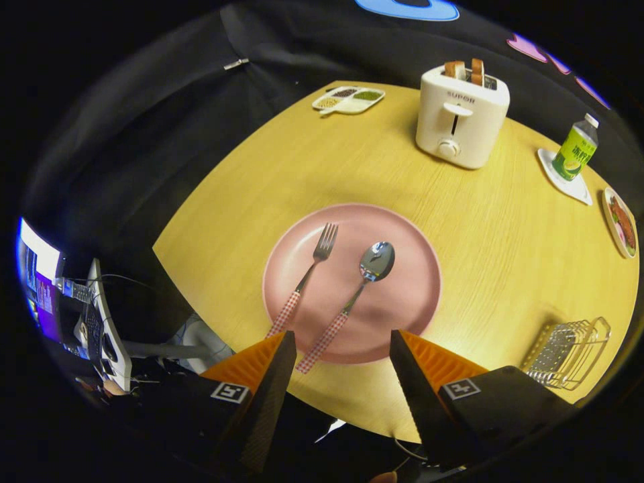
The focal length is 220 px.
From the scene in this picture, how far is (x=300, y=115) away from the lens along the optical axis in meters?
0.481

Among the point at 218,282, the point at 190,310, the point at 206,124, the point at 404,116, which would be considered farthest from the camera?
the point at 190,310

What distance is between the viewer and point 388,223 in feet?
0.857

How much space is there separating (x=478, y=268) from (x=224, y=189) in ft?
1.509

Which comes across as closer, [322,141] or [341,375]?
[341,375]

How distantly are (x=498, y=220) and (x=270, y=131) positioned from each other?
528mm

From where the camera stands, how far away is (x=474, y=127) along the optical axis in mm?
199

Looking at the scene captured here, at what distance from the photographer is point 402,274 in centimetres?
23.8

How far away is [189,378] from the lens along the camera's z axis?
6.4 centimetres

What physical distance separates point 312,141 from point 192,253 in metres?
0.337

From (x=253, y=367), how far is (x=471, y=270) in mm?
253

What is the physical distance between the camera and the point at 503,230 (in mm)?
224

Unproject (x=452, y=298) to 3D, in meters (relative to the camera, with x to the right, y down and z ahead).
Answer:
(0.149, 0.075, 0.213)

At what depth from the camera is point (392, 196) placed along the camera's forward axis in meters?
0.296

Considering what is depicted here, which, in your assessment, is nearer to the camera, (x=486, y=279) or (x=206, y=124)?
(x=486, y=279)

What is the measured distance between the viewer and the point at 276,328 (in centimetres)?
22.2

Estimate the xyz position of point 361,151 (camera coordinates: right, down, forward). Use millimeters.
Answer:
(66, -183, 356)
